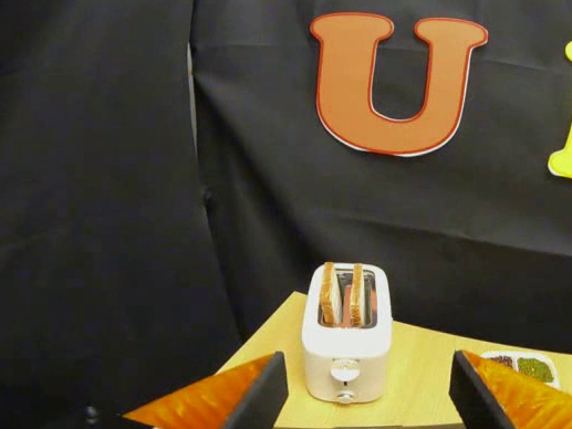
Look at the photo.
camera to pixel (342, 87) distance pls 61 cm
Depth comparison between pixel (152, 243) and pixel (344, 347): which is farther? Pixel (152, 243)
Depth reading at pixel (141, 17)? 54 cm
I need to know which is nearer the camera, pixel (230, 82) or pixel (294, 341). Pixel (294, 341)
